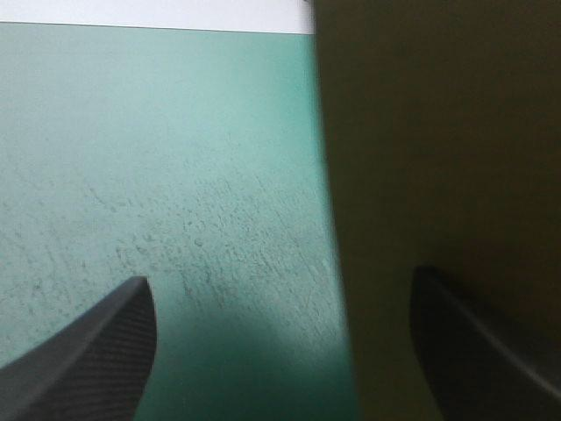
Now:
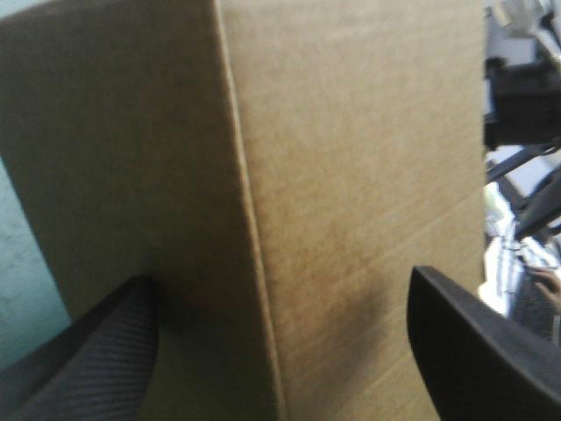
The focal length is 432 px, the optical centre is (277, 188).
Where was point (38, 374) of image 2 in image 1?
on the gripper
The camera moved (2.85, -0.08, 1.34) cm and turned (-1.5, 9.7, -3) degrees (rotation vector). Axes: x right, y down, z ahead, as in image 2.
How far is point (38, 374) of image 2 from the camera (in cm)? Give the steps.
Match in image 1: it moves with the camera, so can't triangulate
Depth ≈ 7.2 cm
